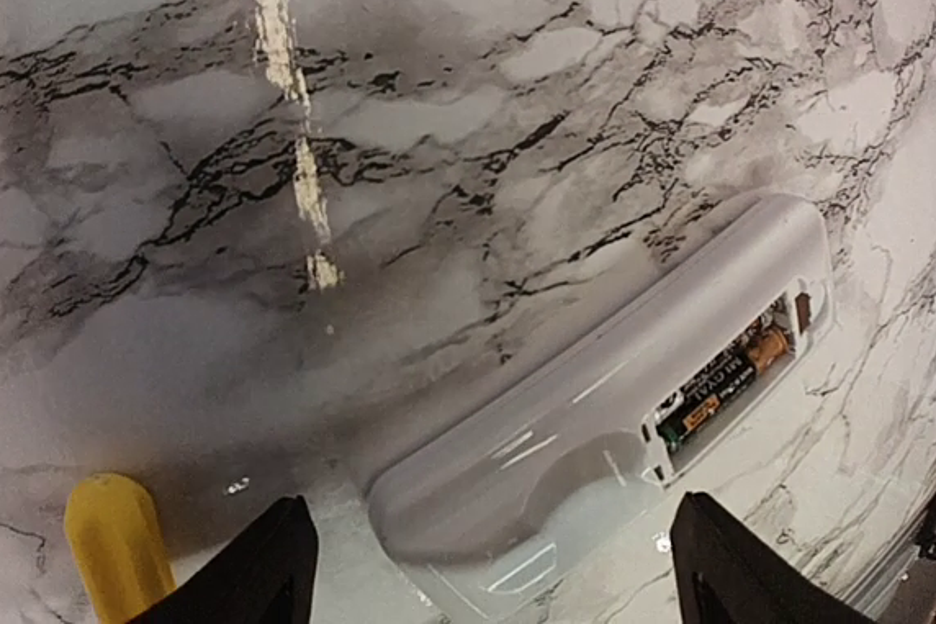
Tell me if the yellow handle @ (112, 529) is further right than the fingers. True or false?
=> false
